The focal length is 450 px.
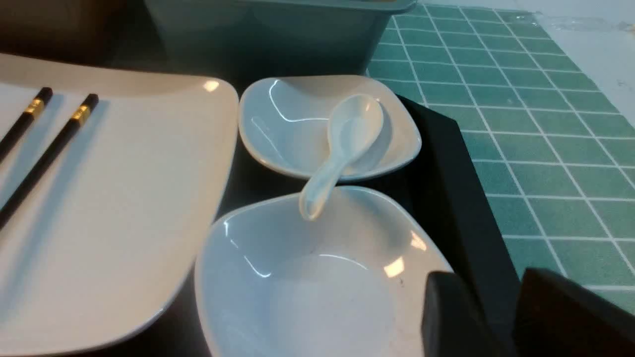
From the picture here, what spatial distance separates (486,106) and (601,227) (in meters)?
0.151

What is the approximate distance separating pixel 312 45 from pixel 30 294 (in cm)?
26.5

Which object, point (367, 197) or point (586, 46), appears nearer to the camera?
point (367, 197)

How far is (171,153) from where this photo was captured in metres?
0.329

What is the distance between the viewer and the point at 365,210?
266mm

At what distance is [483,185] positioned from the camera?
33.4 centimetres

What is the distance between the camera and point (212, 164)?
32.4 cm

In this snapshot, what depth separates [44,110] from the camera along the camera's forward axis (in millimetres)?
347

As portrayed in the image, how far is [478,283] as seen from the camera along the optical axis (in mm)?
232

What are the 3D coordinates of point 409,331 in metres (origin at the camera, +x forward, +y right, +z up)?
(0.236, 0.043, -0.076)

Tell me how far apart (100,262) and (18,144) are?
13.2cm

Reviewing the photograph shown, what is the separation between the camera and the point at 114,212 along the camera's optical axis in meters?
0.282

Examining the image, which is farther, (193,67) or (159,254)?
(193,67)

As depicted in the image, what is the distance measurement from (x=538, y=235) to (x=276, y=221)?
0.178 meters

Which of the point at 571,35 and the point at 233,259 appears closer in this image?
the point at 233,259

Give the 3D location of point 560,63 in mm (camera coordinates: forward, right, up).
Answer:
(495, 255, 135)

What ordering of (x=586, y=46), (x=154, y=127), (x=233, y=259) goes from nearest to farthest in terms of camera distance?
(x=233, y=259) < (x=154, y=127) < (x=586, y=46)

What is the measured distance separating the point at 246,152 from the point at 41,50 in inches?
7.93

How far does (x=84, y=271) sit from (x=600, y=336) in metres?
0.250

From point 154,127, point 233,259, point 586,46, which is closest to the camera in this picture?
point 233,259

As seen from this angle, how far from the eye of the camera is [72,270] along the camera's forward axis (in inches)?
9.83

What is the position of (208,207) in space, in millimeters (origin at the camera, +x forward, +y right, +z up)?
(291, -76, -13)

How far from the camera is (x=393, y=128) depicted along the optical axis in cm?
32.5
